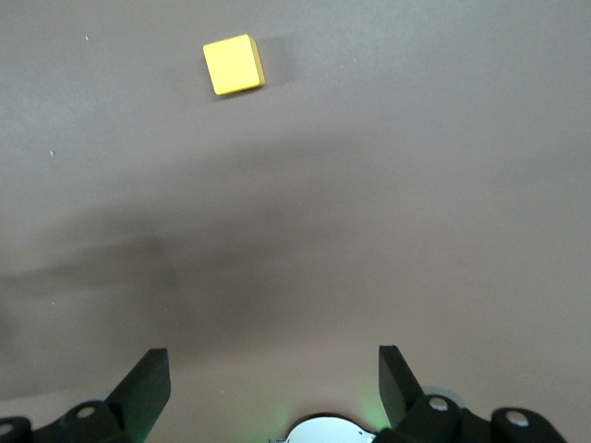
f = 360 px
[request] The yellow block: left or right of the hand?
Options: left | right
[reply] left
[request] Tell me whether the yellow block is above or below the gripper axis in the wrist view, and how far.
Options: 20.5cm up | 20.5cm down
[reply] 20.5cm up
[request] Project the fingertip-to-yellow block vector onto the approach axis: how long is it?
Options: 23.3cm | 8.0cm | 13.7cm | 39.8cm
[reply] 23.3cm
